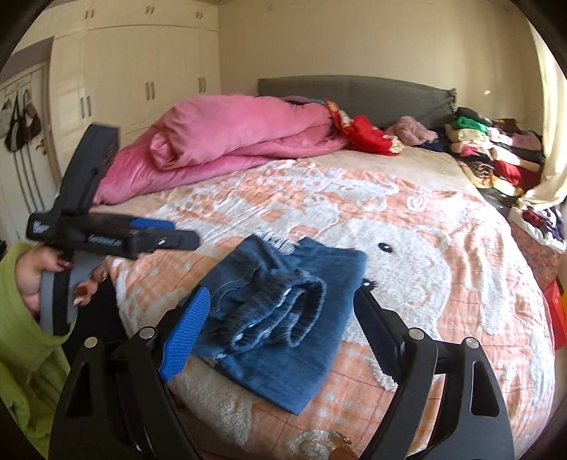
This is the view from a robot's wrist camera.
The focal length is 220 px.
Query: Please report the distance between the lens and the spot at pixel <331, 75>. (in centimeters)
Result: about 178.5 cm
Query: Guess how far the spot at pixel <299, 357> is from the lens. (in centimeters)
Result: about 20.3 cm
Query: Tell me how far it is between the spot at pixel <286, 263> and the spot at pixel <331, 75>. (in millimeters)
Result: about 2298 mm
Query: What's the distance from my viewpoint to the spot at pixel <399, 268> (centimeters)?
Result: about 30.7 cm
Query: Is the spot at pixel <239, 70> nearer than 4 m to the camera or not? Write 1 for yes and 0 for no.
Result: 1
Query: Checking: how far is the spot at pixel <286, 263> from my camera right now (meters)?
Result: about 0.284 m
